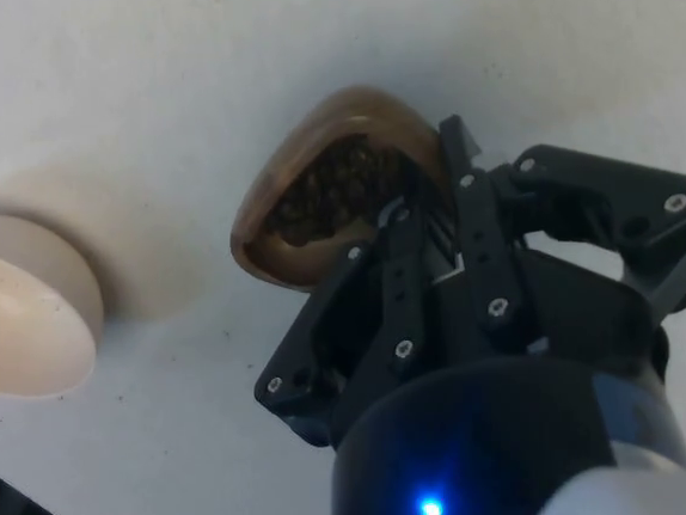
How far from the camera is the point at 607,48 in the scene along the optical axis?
0.990ft

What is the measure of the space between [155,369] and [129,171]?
16.4 cm

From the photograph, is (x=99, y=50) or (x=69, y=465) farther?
(x=69, y=465)

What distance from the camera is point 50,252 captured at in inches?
14.99

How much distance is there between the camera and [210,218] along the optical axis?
393mm

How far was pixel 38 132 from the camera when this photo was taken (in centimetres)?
36.8

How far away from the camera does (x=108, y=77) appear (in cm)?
34.1

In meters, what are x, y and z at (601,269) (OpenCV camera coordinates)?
(0.136, 0.006, 0.381)

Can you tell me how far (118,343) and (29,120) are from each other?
167 mm

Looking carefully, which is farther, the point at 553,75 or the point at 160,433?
the point at 160,433

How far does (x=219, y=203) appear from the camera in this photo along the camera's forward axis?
1.262 feet

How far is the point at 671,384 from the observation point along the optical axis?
0.436m

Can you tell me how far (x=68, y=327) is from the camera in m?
0.447

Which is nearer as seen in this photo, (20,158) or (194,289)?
(20,158)

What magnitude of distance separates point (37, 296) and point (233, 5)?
9.19 inches

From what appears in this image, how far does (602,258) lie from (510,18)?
14.2cm

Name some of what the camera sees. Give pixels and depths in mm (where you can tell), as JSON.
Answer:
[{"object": "bowl", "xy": [19, 320], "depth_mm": 450}, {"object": "cup", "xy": [287, 183]}]

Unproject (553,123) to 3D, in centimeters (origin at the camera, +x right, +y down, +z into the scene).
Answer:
(9.5, -6.0, 32.8)
